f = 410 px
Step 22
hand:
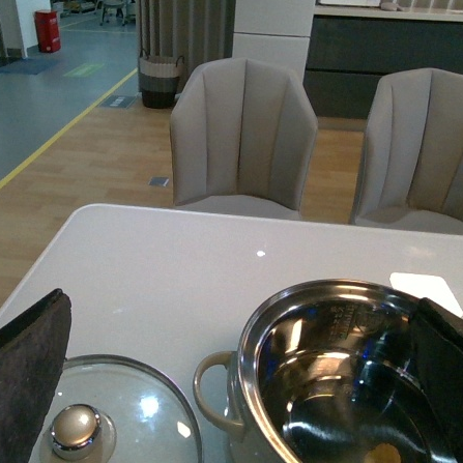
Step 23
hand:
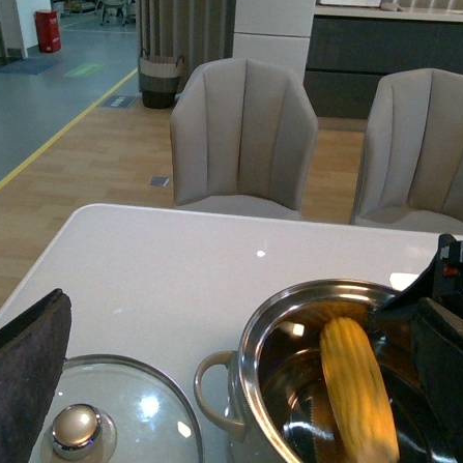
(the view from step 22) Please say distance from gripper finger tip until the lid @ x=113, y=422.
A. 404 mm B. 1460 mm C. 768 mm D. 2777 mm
A. 404 mm
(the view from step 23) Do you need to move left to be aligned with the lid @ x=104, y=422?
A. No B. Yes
B. Yes
